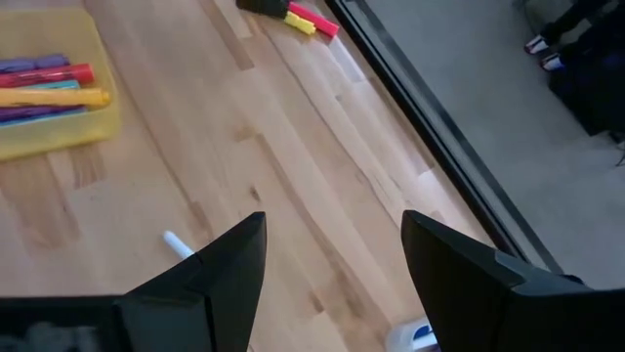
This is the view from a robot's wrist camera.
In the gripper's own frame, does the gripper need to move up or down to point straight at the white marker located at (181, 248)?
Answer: down
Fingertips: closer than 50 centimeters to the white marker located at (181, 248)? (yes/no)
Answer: yes
